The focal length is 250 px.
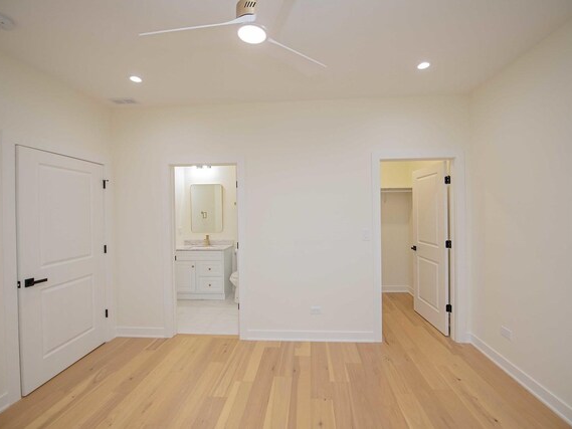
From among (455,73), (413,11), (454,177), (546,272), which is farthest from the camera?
(454,177)

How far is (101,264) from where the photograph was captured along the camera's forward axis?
9.50ft

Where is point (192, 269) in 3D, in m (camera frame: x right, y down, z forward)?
(-1.60, 0.95, 4.32)

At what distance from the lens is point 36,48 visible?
196cm

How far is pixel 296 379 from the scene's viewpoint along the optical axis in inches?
85.9

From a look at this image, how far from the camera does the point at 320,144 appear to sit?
9.35 feet

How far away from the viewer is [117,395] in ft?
6.74

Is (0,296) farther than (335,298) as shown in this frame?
No

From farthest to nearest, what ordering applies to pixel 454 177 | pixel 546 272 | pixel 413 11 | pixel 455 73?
pixel 454 177 → pixel 455 73 → pixel 546 272 → pixel 413 11

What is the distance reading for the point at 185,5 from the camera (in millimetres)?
1541

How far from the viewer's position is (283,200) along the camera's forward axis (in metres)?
2.88

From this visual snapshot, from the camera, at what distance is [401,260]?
177 inches

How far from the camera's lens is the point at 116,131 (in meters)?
3.06

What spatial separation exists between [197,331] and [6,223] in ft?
6.93

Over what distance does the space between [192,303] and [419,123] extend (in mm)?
4193

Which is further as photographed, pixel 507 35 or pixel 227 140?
pixel 227 140

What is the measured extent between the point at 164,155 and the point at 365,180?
7.87 feet

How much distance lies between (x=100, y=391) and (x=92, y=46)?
2770 mm

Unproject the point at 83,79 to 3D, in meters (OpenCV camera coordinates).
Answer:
(-1.91, -1.28, 2.41)

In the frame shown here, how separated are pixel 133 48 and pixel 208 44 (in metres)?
0.60

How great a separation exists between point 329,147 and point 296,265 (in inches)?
56.1

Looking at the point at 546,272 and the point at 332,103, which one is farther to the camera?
the point at 332,103

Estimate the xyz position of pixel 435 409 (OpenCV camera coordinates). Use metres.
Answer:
(1.12, 1.45, 1.81)
